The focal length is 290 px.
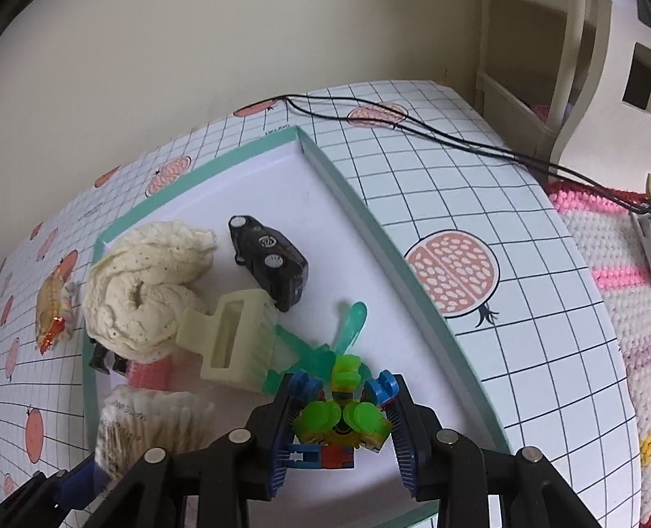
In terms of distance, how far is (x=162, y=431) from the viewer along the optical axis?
0.094 m

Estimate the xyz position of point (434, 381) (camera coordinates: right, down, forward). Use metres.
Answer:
(0.058, 0.061, 0.136)

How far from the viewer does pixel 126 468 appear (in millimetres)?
83

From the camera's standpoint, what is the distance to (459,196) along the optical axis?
208 mm

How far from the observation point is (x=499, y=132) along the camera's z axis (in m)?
0.366

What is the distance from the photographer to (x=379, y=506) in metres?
0.103

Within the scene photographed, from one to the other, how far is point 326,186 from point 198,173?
4.83 inches

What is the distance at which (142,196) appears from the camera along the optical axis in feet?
1.008

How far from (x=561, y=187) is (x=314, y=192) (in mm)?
222

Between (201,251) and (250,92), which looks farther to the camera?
(250,92)

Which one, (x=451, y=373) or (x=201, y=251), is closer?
(x=451, y=373)

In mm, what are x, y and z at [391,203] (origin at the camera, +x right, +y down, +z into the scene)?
(49, -47, 214)

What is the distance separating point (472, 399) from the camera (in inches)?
4.37

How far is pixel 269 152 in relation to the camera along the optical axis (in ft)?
0.851

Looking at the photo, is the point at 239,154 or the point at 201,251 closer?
the point at 201,251

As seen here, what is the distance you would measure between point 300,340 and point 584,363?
181 mm

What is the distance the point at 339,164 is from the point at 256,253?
13.2cm

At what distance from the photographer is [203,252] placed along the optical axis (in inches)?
7.40

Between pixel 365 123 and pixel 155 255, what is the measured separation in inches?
9.76

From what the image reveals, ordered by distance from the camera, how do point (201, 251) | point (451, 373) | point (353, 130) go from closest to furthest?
point (451, 373) < point (201, 251) < point (353, 130)

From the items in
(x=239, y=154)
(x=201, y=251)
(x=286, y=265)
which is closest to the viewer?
(x=286, y=265)

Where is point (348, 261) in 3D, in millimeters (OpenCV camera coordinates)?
(15, -2, 188)

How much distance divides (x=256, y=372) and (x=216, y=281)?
0.091 metres
